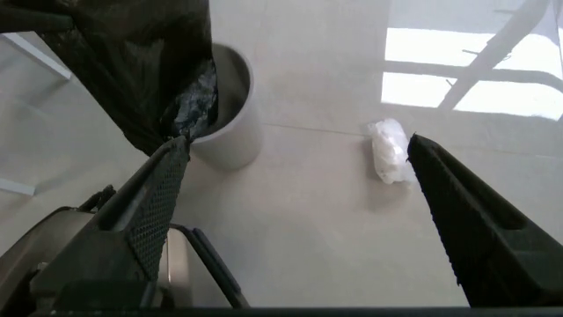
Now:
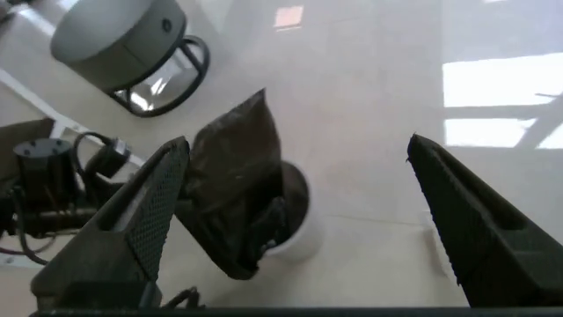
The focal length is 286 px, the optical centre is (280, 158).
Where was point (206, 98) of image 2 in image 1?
out of view
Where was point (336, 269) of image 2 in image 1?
[274, 176]
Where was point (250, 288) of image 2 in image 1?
[179, 196]
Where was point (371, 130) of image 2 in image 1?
[321, 41]
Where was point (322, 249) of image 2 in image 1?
[261, 157]
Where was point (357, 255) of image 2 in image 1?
[297, 163]
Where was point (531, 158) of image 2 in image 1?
[464, 80]
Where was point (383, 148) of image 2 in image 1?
[331, 60]
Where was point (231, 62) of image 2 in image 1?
out of view
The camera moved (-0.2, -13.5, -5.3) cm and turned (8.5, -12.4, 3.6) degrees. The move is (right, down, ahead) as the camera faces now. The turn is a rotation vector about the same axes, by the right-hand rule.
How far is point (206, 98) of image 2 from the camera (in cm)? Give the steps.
Same point in image 1: out of view, so can't triangulate
Estimated depth ≈ 103.6 cm
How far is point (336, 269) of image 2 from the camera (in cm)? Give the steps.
Same point in image 1: (274, 176)
Lens distortion: small
Without the rotation = (274, 176) rotated by (-8.5, 12.4, -3.6) degrees = (340, 219)
Shift in y = 219 - 269 = -50 px
Pixels from centre = 219 - 158 = 61 px
Depth = (focal length × move down - pixels from centre × move ahead) / shift = (286 × (-13.5) - 61 × (-5.3)) / (-50) = (-3861 - (-323.3)) / (-50) = -3537.7 / (-50) = 70.8 cm
